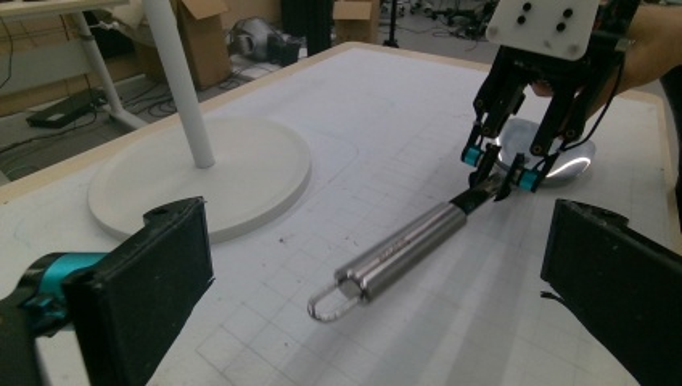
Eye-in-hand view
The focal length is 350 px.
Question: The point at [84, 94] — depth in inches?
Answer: 78.6 in

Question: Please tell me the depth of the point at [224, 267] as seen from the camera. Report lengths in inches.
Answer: 10.1 in

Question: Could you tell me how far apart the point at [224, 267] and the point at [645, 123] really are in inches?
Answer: 21.0 in

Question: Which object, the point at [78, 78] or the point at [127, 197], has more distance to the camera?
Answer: the point at [78, 78]

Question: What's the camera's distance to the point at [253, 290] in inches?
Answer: 9.5 in

